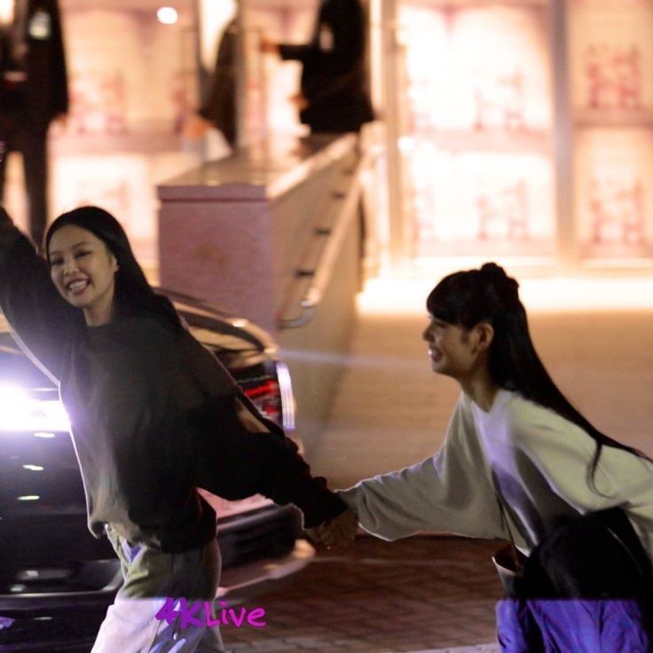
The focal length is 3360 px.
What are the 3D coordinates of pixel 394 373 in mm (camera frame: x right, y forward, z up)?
(404, 19959, -277)

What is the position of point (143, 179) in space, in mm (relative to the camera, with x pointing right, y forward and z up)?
(-1437, 26320, 1152)

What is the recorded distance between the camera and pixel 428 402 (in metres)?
18.8

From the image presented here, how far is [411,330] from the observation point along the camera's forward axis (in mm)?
22049

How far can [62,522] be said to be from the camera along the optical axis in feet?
32.6

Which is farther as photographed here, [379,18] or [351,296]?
[379,18]

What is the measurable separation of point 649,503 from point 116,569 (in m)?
3.26

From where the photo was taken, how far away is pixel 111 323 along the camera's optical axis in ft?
24.3

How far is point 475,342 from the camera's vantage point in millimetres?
7258

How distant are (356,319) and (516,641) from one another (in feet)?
50.6

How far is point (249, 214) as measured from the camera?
14227mm

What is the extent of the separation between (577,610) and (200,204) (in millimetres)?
7506

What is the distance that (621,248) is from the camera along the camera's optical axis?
26.5 metres

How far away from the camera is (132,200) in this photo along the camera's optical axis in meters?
26.4

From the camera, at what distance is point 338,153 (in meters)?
20.5

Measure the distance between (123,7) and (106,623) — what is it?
1869cm

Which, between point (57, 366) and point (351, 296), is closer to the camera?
point (57, 366)

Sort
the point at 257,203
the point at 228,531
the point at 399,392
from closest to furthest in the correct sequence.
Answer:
the point at 228,531 → the point at 257,203 → the point at 399,392

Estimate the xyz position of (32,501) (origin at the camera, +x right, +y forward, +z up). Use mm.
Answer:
(-869, 9911, -517)

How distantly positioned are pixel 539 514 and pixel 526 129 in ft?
64.4

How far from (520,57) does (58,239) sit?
62.1 ft

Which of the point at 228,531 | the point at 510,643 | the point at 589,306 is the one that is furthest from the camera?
the point at 589,306

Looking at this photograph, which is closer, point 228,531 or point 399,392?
point 228,531
